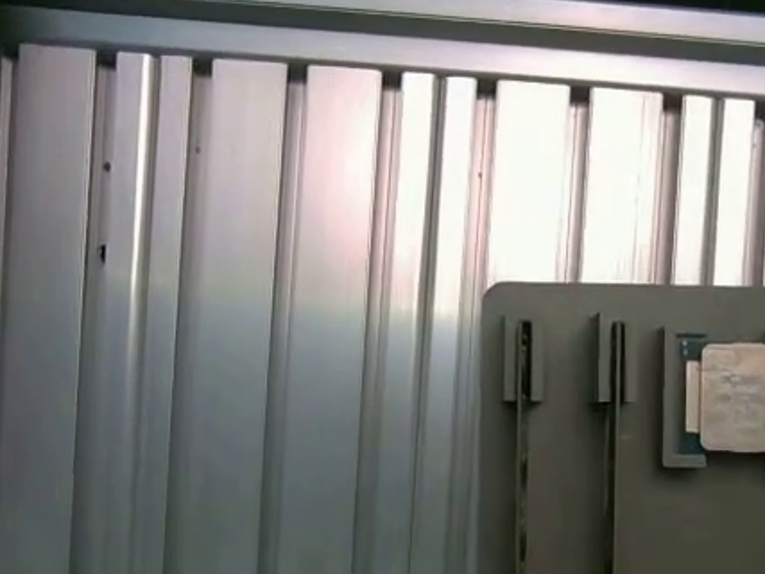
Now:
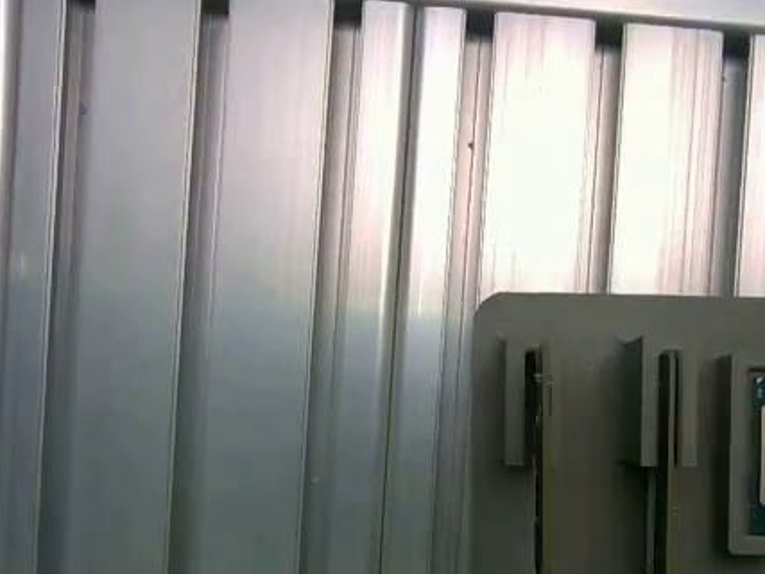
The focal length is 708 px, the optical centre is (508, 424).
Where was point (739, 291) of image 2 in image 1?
[674, 282]
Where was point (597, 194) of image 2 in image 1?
[571, 212]
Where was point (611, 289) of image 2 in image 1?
[581, 281]
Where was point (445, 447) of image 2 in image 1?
[462, 395]
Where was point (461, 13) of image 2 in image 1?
[473, 81]
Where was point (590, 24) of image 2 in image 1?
[566, 88]
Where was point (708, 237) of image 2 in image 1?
[652, 242]
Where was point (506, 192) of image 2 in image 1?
[505, 211]
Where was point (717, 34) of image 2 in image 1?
[658, 95]
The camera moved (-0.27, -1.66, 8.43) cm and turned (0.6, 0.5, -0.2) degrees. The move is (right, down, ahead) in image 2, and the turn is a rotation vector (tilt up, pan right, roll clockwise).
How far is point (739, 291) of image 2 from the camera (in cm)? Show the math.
Match in image 1: (674, 282)
Lens distortion: small
Corrected for the turn = (674, 282) rotated by (-0.6, -0.5, 0.2) degrees = (668, 291)
Shift in x = 668 − 739 = -71 px
Pixels from centre = 668 − 508 = 160 px
Depth = (focal length × move right − pixels from centre × move ahead) ÷ shift = (708 × (-0.27) − 160 × 8.43) ÷ (-71) = (-191.16 − 1348.8) ÷ (-71) = -1539.96 ÷ (-71) = 21.7 cm
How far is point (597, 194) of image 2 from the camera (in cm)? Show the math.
Match in image 1: (571, 212)
Lens distortion: small
Corrected for the turn = (571, 212) rotated by (-0.6, -0.5, 0.2) degrees = (565, 220)
Shift in x = 565 − 597 = -32 px
Pixels from centre = 565 − 508 = 57 px
Depth = (focal length × move right − pixels from centre × move ahead) ÷ shift = (708 × (-0.27) − 57 × 8.43) ÷ (-32) = (-191.16 − 480.51) ÷ (-32) = -671.67 ÷ (-32) = 21.0 cm
